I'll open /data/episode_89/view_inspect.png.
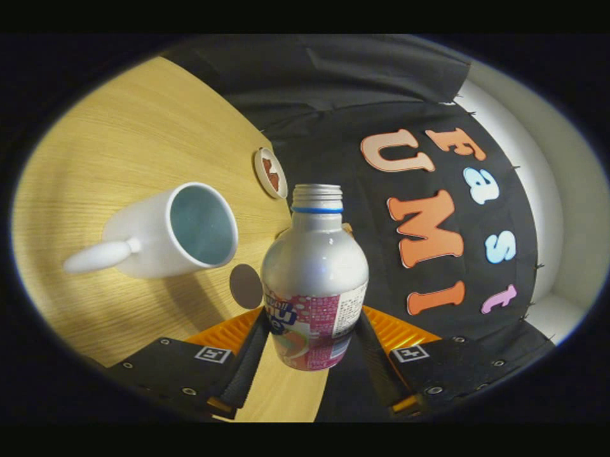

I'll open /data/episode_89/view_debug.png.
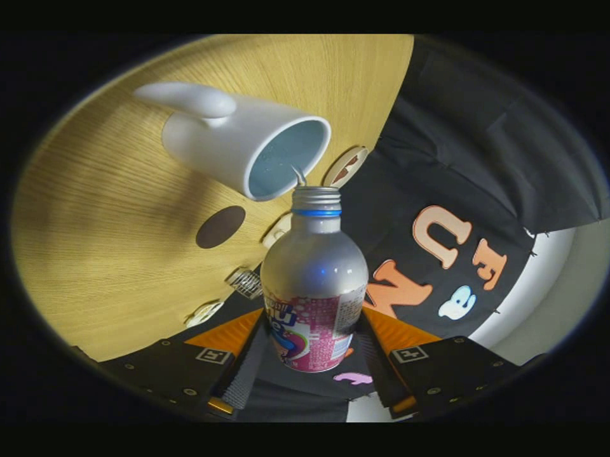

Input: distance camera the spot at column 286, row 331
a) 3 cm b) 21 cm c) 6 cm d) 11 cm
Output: d)
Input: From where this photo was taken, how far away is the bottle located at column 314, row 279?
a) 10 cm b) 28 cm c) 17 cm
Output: a)
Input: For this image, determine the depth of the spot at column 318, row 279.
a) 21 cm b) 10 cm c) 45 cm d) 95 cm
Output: b)
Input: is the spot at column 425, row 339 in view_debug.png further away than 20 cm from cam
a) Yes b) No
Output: b)
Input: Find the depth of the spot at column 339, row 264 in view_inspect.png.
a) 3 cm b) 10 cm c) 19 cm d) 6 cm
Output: b)
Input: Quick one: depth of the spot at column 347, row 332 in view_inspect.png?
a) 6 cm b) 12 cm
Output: b)
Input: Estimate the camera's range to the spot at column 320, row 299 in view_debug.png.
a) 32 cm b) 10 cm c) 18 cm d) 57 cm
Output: b)
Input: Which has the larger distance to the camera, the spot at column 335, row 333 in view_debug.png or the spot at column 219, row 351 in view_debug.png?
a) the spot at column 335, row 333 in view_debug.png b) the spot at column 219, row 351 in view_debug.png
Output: a)
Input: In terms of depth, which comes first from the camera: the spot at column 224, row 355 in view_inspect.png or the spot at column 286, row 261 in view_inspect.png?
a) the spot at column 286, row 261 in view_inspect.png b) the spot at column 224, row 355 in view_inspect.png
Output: b)
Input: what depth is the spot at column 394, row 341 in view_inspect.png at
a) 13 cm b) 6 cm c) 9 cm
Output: c)
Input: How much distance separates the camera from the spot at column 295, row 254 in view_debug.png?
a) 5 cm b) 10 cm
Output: b)
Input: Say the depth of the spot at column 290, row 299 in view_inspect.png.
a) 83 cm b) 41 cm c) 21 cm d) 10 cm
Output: d)
